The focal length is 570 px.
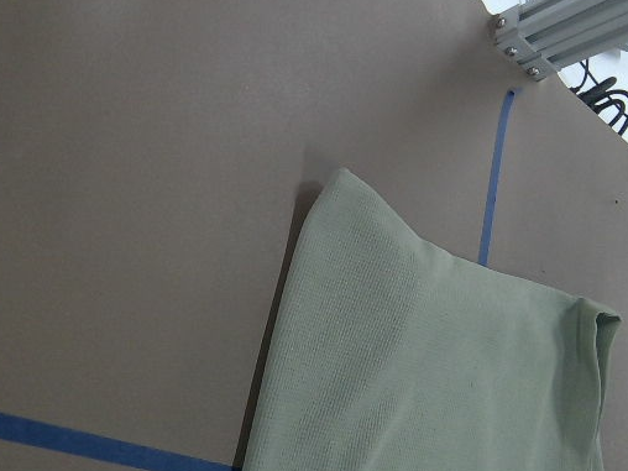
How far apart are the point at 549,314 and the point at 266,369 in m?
0.278

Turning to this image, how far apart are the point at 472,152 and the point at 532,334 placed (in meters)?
0.153

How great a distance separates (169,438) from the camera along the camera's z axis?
28.1 cm

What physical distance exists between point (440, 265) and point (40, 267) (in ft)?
0.873

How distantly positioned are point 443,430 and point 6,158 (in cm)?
31.1

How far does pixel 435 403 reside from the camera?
1.279 feet

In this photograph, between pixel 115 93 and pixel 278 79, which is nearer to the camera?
pixel 115 93

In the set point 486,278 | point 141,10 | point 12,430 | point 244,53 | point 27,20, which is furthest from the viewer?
point 486,278

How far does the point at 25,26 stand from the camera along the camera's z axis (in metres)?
0.268

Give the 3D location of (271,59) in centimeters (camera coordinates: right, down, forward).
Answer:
(-2.6, -10.8, 35.3)

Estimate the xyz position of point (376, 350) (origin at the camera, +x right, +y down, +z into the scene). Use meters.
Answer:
(0.039, 0.073, 0.366)

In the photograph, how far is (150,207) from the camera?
0.292m

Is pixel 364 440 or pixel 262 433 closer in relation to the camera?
pixel 262 433

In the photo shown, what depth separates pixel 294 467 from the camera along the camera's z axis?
1.041 feet

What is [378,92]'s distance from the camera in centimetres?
40.5

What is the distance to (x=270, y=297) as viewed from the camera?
1.077 ft

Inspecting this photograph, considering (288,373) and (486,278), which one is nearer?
(288,373)

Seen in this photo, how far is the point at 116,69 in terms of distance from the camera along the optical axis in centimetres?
29.2

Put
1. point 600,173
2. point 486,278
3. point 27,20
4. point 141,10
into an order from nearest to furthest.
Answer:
point 27,20 < point 141,10 < point 486,278 < point 600,173

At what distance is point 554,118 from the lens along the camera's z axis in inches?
21.21

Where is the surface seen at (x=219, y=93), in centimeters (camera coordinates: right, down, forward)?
(-5.4, -8.2, 32.7)

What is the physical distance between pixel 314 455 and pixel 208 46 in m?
0.240

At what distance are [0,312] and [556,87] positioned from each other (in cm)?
50.6
